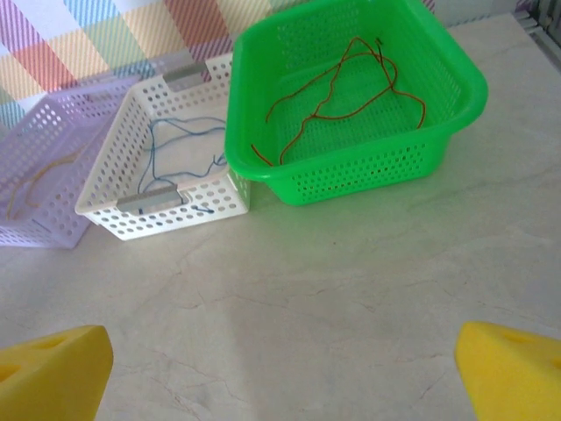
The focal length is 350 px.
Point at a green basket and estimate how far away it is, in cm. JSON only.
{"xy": [377, 148], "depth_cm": 31.7}
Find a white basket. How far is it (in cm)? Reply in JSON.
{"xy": [125, 217], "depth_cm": 42.9}
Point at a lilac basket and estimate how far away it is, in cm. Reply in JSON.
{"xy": [67, 126], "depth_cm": 74.1}
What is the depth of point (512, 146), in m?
0.384
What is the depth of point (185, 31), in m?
0.626
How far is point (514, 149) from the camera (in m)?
0.380
